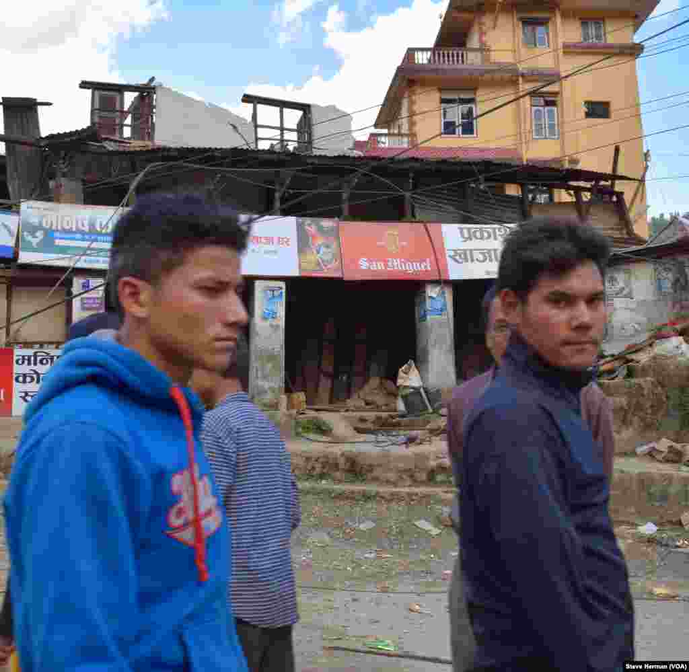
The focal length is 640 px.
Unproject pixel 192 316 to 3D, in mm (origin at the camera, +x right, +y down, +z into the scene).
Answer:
(-277, -36, 1162)

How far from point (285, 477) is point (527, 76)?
2352 centimetres

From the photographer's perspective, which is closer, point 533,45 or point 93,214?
point 93,214

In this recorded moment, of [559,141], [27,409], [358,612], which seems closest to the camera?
[27,409]

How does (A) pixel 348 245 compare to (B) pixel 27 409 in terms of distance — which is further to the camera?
(A) pixel 348 245

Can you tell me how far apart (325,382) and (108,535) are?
1479 cm

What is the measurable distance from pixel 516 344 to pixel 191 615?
37.9 inches

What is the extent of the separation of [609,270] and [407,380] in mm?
5743

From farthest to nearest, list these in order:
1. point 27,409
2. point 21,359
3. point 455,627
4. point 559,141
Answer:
point 559,141 > point 21,359 > point 455,627 > point 27,409

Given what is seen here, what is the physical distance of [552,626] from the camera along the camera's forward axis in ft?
4.05

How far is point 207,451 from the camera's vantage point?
2.00 metres

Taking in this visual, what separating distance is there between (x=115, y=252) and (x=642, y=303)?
1485cm

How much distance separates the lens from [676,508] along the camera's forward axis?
7699 millimetres

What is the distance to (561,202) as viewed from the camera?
693 inches

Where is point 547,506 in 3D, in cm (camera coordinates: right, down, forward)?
(40, 34, 127)

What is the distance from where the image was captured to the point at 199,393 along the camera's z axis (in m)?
2.12

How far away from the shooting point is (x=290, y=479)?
90.2 inches

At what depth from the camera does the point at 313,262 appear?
42.3 feet

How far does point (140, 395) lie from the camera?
108cm

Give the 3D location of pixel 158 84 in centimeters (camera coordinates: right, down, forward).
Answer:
(-489, -662, 1675)

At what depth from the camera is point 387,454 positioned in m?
8.80

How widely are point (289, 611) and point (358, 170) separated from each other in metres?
12.8
